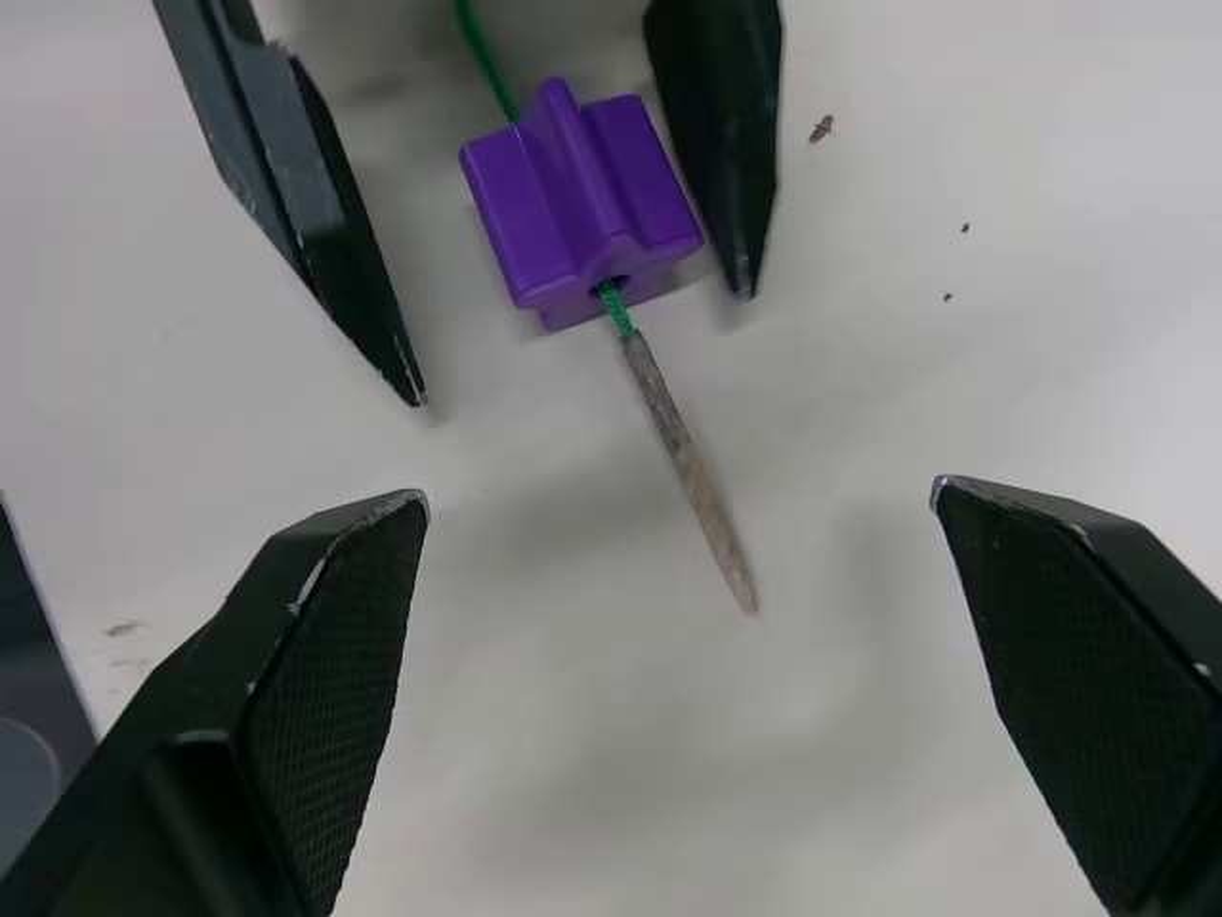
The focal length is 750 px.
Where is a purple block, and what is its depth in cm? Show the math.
Position in the image: (575, 186)
Opposite edges: (537, 93), (611, 278)
Apparent size = sqrt((611 - 537)**2 + (278 - 93)**2) = 199 px
Actual size ~ 3.1 cm
Distance = focal length * actual size / apparent size = 750 * 3.1 / 199 = 11.7 cm
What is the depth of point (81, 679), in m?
0.119
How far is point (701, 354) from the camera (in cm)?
13.6
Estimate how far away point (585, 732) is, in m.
0.117
